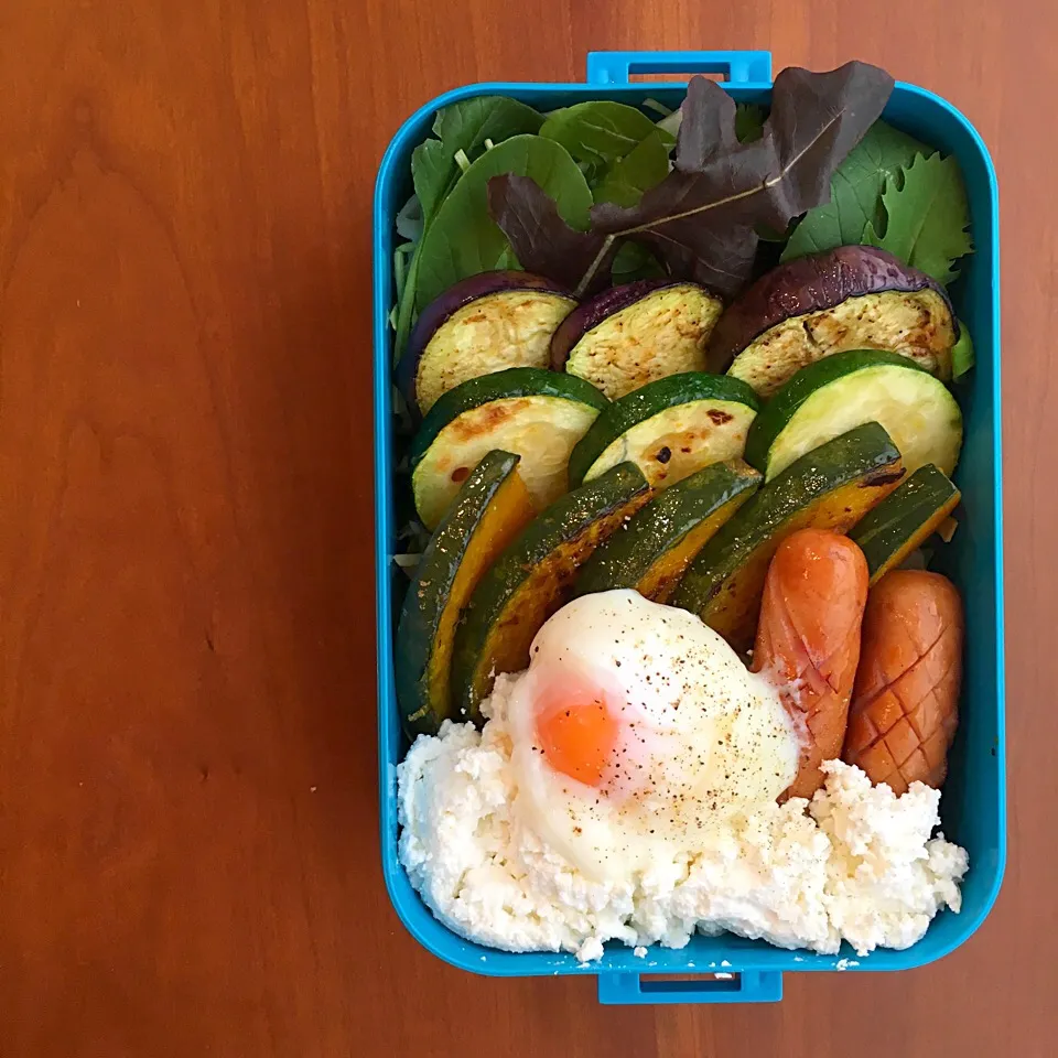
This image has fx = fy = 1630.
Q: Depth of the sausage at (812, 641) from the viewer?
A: 31.5 cm
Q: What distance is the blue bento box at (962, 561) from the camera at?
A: 33.5 cm
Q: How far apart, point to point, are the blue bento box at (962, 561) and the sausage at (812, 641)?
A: 4.2 cm
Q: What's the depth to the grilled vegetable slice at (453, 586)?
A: 31.3 cm
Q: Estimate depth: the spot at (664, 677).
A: 30.9 cm
